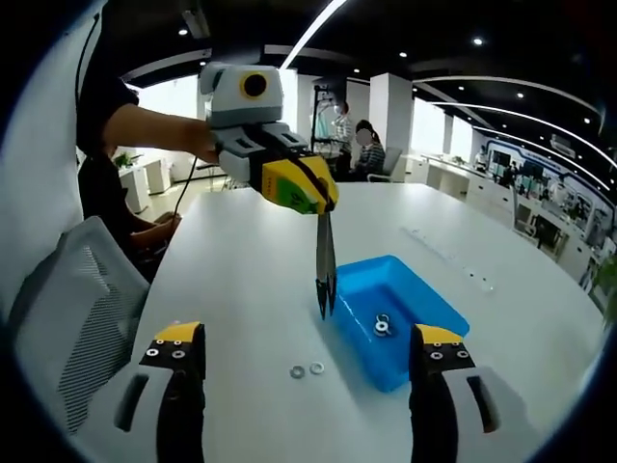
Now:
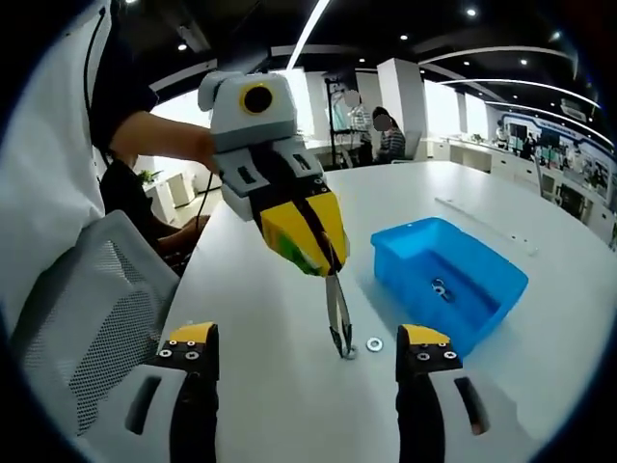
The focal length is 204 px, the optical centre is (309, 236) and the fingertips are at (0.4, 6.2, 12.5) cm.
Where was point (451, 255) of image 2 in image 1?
[402, 291]
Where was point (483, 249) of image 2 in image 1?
[430, 292]
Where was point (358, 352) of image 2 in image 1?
[305, 373]
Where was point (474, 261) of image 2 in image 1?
[420, 302]
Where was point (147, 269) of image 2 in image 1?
[120, 274]
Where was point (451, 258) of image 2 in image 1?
[401, 294]
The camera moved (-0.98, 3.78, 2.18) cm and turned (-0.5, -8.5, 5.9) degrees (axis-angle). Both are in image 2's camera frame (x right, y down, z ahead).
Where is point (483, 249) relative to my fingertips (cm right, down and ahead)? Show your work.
Match in image 1: (430, 292)
Lens distortion: too large to triangulate
Estimated depth ≈ 17.2 cm
Right of the camera ≈ 20.2 cm
Down from the camera ≈ 1.5 cm
Offset = (right, down, depth) - fingertips = (20.2, 1.5, 17.2) - (0.4, 6.2, 12.5) = (19.8, -4.7, 4.7) cm
Between the fingers? no
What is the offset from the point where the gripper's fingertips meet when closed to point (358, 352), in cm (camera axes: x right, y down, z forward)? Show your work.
Match in image 1: (305, 373)
Lens distortion: too large to triangulate
Estimated depth ≈ 15.4 cm
Right of the camera ≈ 4.3 cm
Down from the camera ≈ 10.2 cm
Offset = (right, down, depth) - fingertips = (4.3, 10.2, 15.4) - (0.4, 6.2, 12.5) = (3.9, 4.0, 2.9) cm
Between the fingers? no
